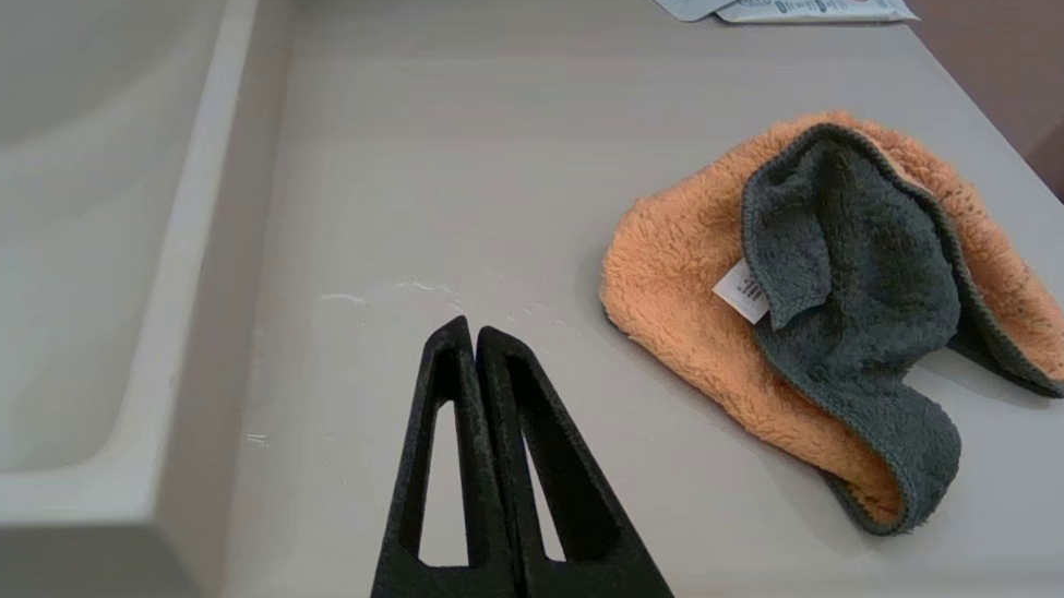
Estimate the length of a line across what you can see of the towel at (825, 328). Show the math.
True size ≈ 12.3 cm
Edges: (745, 427), (954, 172)
Apparent size = √((954 − 745)² + (427 − 172)²) = 330 px
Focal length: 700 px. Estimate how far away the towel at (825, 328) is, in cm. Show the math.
Distance = focal length × true size / apparent size = 700 × 12.3 / 330 = 26.1 cm
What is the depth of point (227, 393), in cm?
24.0
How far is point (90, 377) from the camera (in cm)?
28.9
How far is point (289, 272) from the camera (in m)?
0.29
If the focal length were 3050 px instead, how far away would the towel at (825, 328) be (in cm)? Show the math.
Distance = focal length × true size / apparent size = 3050 × 12.3 / 330 = 113.7 cm
